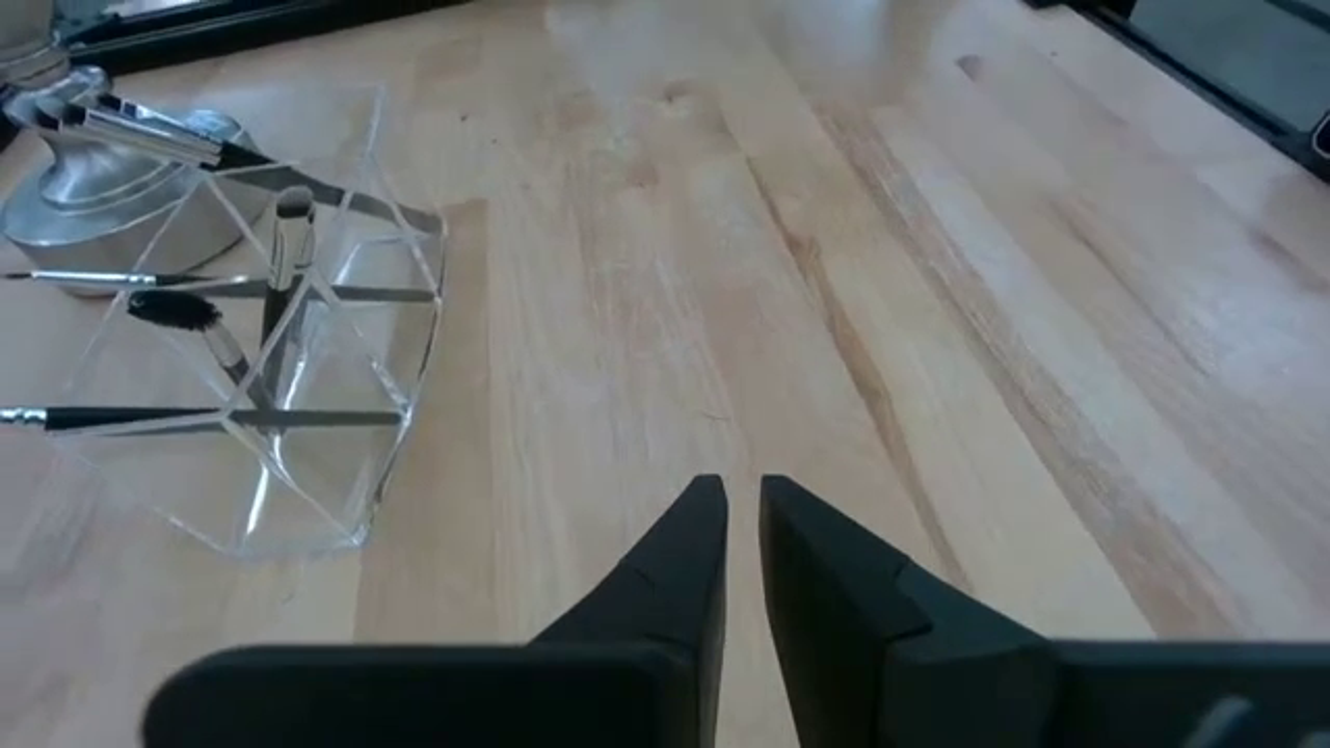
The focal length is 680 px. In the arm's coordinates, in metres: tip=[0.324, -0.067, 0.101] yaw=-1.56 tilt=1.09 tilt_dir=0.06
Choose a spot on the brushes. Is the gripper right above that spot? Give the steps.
Brushes: pixel (190, 312)
Spot straight below the gripper: (750, 704)
Offset right in the image ≈ -0.113 m
Offset up in the image ≈ 0.047 m
Image right, in the arm's axes = (cos(yaw), sin(yaw)) = (cos(-1.56), sin(-1.56)) = (0.011, -1.000)
Image up, in the arm's axes = (-sin(yaw), cos(yaw)) = (1.000, 0.011)
Move = offset right · image right + offset up · image up = -0.113 · (0.011, -1.000) + 0.047 · (1.000, 0.011) = (0.046, 0.114) m
Goal = tip + move = (0.324, -0.067) + (0.046, 0.114) = (0.370, 0.047) m
Distance to move = √(0.046² + 0.114²) = 0.123 m
Lined up (within 0.02 m)? 0.123 ≥ 0.02, so no
